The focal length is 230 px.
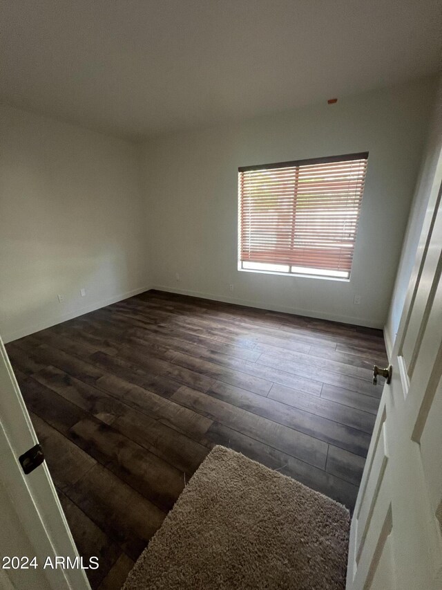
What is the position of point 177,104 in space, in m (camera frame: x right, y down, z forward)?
(-0.51, -2.23, 2.69)

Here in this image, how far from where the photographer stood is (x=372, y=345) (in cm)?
263

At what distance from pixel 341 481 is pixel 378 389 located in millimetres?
990

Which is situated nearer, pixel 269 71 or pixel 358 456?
pixel 358 456

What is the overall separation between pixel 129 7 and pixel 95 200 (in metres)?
2.60

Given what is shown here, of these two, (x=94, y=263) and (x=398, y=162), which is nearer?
(x=398, y=162)

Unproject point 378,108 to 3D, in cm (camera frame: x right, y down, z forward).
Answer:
(167, -197, 243)

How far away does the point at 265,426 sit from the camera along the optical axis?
1665mm

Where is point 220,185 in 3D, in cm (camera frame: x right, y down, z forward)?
(-1, -167, 352)

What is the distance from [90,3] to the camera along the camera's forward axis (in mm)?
1410

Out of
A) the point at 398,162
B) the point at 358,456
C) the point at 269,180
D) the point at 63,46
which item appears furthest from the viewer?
the point at 269,180

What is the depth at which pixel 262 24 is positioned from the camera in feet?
5.17

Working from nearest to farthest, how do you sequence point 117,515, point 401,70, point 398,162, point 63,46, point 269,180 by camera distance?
1. point 117,515
2. point 63,46
3. point 401,70
4. point 398,162
5. point 269,180

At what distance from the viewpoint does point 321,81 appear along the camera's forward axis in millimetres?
2219

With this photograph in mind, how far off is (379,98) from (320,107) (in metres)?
0.59

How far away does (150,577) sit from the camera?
972 millimetres

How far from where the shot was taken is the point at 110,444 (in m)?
1.56

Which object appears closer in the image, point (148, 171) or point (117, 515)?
point (117, 515)

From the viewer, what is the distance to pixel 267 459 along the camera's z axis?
4.72ft

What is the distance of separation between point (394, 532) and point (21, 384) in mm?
2766

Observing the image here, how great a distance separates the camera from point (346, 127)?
261 cm

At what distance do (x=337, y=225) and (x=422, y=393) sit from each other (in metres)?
2.91

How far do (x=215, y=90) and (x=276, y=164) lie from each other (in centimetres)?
112
